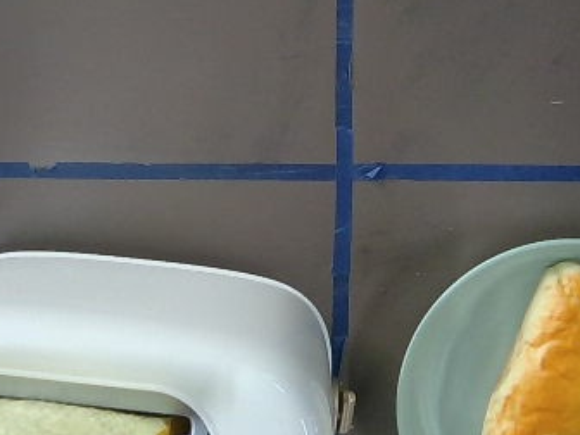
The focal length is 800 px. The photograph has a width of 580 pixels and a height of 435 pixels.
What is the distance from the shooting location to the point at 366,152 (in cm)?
47.2

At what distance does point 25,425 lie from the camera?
0.941ft

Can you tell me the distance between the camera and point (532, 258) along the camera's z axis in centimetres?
46.4

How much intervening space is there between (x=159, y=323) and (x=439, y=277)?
196 millimetres

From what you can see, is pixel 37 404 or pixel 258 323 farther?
pixel 258 323

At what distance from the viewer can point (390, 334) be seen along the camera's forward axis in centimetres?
48.7

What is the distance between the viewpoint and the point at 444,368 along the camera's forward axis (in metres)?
0.477

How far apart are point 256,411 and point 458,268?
0.649ft

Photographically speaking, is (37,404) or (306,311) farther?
(306,311)

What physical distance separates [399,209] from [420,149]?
38mm

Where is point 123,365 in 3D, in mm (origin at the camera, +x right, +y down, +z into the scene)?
(-68, 60, 328)

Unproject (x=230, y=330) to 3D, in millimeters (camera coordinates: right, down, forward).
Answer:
(-26, 50, 356)

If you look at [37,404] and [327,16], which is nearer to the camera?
[37,404]

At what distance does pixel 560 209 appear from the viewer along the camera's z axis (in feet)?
1.559

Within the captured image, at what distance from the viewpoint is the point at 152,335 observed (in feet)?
1.115

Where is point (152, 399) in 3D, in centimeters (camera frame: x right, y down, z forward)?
(-5.6, 7.5, 33.0)

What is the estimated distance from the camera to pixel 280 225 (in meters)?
0.479

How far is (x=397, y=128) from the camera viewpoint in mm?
470

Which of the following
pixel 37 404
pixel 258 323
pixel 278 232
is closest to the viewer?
pixel 37 404

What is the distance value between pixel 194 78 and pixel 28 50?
0.326 feet

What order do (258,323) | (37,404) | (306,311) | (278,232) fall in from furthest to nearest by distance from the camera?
(278,232)
(306,311)
(258,323)
(37,404)

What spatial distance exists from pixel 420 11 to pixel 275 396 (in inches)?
9.72

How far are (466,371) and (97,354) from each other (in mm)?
243
